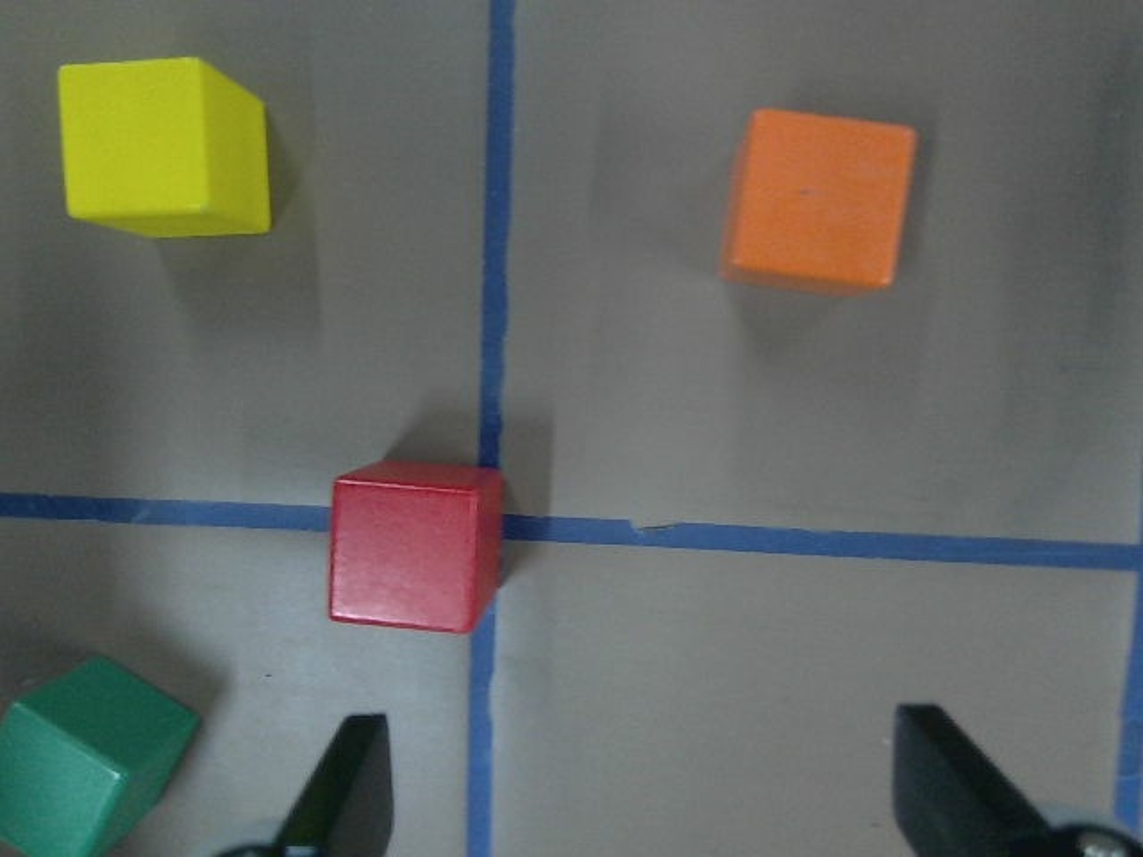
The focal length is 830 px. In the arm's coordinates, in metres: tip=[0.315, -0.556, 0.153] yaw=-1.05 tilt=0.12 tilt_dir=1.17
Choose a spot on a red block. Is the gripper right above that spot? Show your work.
Red block: at (415, 527)
Spot straight below the gripper: (637, 571)
Offset right in the image ≈ -0.071 m
Offset up in the image ≈ 0.025 m
Image right, in the arm's axes = (cos(yaw), sin(yaw)) = (cos(-1.05), sin(-1.05)) = (0.498, -0.867)
Image up, in the arm's axes = (-sin(yaw), cos(yaw)) = (0.867, 0.498)
Move = offset right × image right + offset up × image up = -0.071 × (0.498, -0.867) + 0.025 × (0.867, 0.498) = (-0.014, 0.074) m
Goal = tip + move = (0.315, -0.556) + (-0.014, 0.074) = (0.301, -0.482) m
Length of the move = √((-0.014)² + 0.074²) = 0.075 m
Lined up (within 0.02 m)? 0.075 ≥ 0.02, so no
